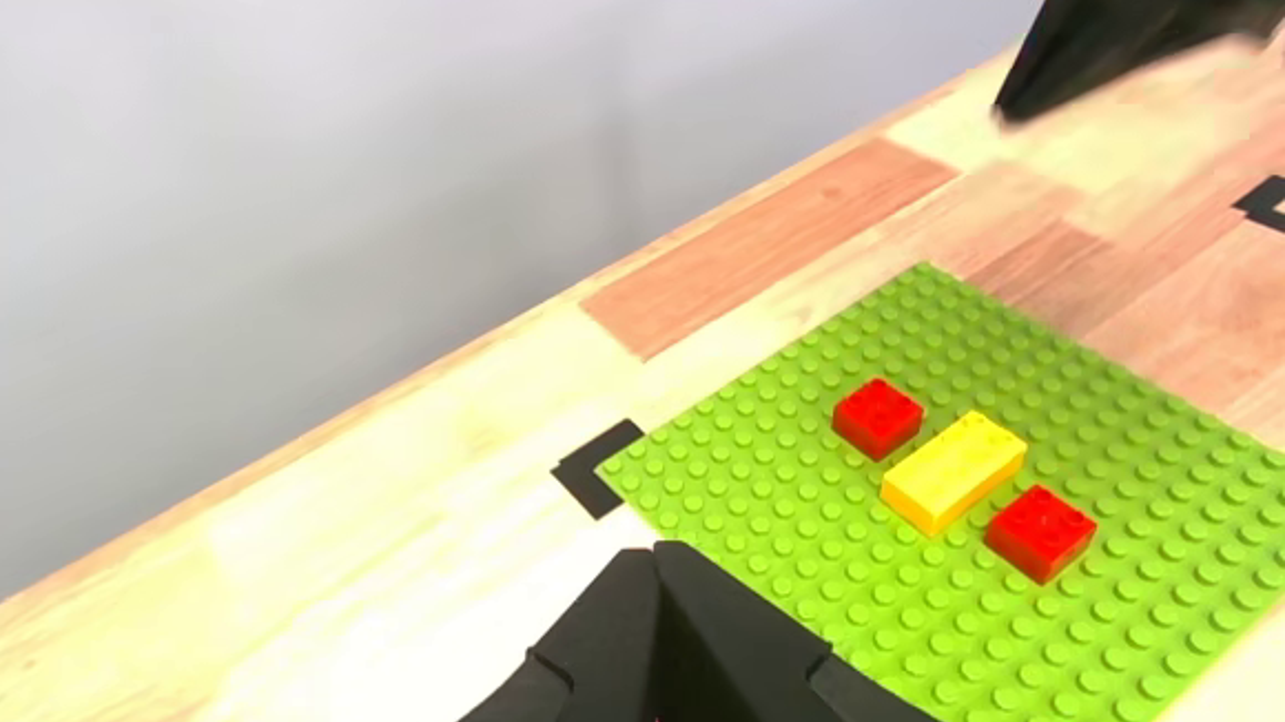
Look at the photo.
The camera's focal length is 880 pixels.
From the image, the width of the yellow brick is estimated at 4 centimetres.
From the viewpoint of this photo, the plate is 37 centimetres away.
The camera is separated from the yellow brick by 41 centimetres.
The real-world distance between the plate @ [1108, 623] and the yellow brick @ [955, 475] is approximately 9 centimetres.
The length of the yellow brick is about 7 centimetres.
